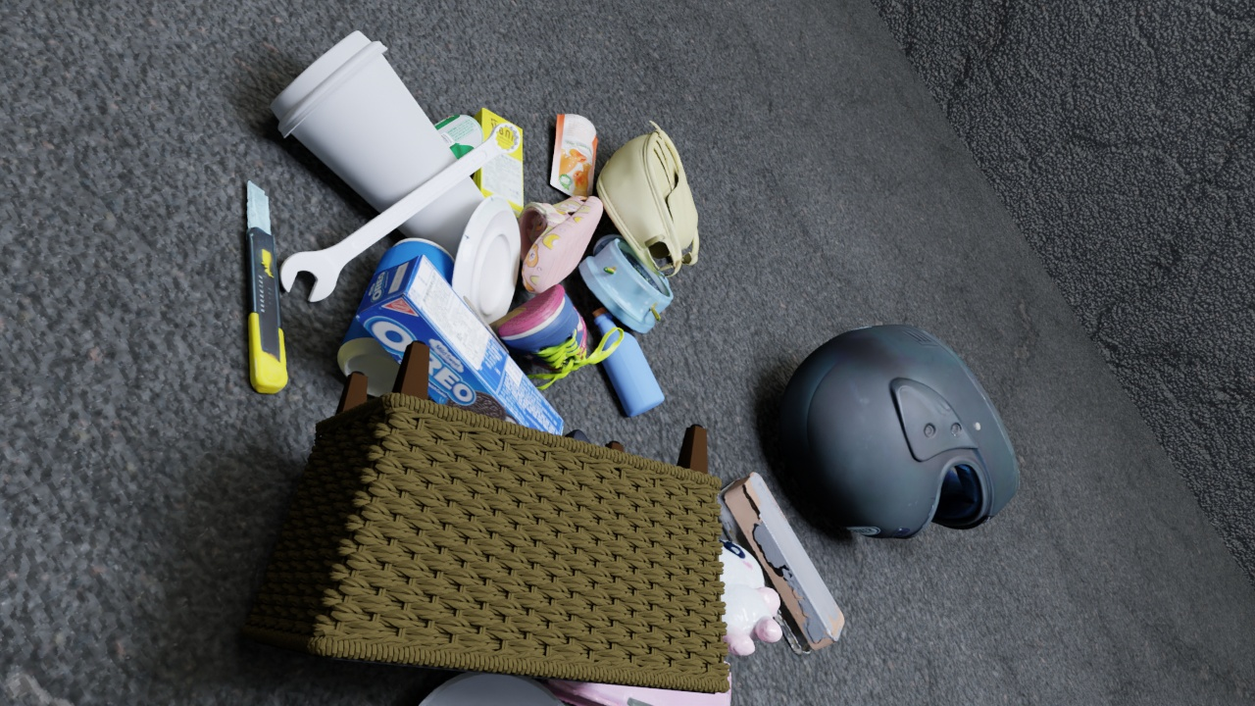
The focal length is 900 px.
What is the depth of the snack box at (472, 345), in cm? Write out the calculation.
Edge pixels: (405, 262), (561, 435)
Real size across the view ≈ 20.3 cm
Size in the image = √((561 − 405)² + (435 − 262)²) = 233 px
Depth = focal length × real size / size in the image = 900 × 20.3 / 233 = 78.4 cm
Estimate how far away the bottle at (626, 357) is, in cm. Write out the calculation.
Edge pixels: (600, 307), (647, 411)
Real size across the view ≈ 13.4 cm
Size in the image = √((647 − 600)² + (411 − 307)²) = 114 px
Depth = focal length × real size / size in the image = 900 × 13.4 / 114 = 105.8 cm
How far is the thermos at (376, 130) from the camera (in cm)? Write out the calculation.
Edge pixels: (305, 69), (475, 208)
Real size across the view ≈ 22.0 cm
Size in the image = √((475 − 305)² + (208 − 69)²) = 220 px
Depth = focal length × real size / size in the image = 900 × 22.0 / 220 = 90.0 cm
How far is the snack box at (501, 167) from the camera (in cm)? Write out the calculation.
Edge pixels: (481, 108), (517, 217)
Real size across the view ≈ 13.6 cm
Size in the image = √((517 − 481)² + (217 − 108)²) = 115 px
Depth = focal length × real size / size in the image = 900 × 13.6 / 115 = 106.4 cm
